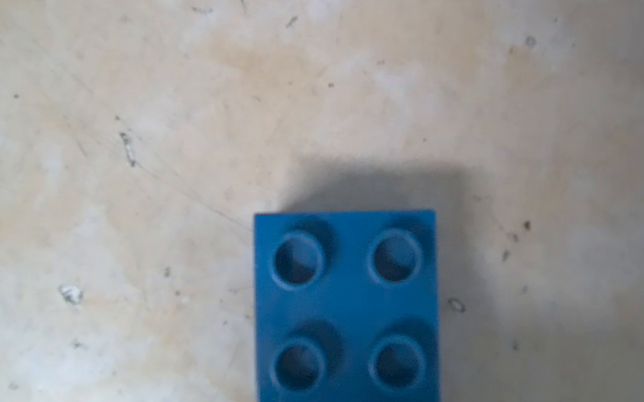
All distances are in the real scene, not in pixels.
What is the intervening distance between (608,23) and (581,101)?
17 millimetres

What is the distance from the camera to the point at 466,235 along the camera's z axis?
97 mm

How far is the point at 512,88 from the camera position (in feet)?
0.328

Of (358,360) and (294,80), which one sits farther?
(294,80)

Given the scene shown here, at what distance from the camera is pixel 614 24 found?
101 mm

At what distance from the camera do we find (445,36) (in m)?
0.102

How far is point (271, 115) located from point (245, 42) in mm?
16

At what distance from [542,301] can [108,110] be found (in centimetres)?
9.9

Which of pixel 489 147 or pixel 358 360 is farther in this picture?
pixel 489 147

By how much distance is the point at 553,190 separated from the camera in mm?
97

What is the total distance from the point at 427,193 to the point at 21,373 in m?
0.092

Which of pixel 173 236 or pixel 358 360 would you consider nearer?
pixel 358 360

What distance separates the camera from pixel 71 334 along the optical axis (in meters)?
0.099

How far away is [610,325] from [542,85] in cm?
4.9

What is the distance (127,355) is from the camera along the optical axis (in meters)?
0.098

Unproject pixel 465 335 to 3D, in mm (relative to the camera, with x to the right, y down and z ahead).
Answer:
(30, 26, 95)

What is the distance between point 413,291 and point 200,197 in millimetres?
49

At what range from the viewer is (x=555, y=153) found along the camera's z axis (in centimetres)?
9.8

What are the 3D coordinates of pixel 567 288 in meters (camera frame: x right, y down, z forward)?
(0.051, 0.017, 0.095)

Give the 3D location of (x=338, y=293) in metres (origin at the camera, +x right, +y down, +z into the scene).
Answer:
(0.003, 0.015, 0.079)

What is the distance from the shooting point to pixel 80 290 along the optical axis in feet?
0.326
